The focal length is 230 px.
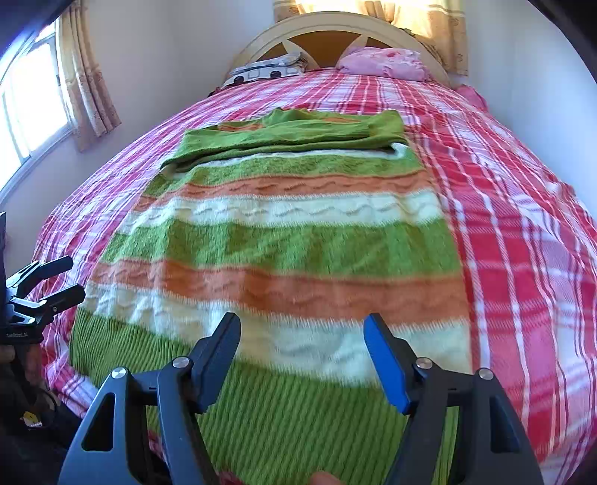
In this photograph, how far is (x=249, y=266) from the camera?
171 mm

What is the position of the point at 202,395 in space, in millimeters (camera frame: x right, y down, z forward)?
(-32, 46, 61)

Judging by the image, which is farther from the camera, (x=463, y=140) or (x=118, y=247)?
(x=463, y=140)

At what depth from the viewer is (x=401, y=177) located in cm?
21.2

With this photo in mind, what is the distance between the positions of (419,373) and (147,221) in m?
0.309

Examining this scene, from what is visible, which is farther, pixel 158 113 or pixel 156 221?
pixel 158 113

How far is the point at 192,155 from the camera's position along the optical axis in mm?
325

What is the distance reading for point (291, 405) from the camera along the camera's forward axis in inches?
4.52

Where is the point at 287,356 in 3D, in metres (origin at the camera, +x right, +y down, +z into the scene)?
(-0.007, 0.062, 0.134)

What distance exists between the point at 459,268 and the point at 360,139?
0.758 feet

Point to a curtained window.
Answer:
[34, 97]

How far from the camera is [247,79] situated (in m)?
1.209

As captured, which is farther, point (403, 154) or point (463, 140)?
point (463, 140)

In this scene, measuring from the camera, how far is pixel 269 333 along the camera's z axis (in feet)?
0.474

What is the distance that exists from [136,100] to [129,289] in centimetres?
193.9

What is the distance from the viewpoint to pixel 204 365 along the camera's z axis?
0.071 meters

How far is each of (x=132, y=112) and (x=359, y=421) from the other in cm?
208.8

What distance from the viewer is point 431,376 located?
62 millimetres
